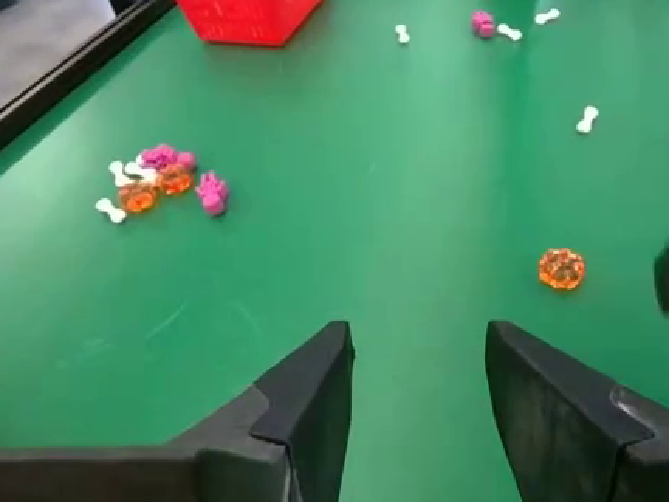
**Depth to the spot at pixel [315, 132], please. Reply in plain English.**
Roughly 37.3 cm from the viewpoint.

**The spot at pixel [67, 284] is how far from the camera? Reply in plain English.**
The depth is 29.8 cm.

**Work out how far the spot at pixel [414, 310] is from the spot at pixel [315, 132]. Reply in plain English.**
About 17.5 cm.

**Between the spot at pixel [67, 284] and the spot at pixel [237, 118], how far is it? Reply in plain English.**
Close to 17.6 cm.

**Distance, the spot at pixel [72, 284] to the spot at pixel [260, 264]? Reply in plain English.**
About 10.9 cm.

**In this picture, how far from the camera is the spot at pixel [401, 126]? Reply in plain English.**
Roughly 36.7 cm.

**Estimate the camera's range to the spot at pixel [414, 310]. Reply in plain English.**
I'd say 25.6 cm.

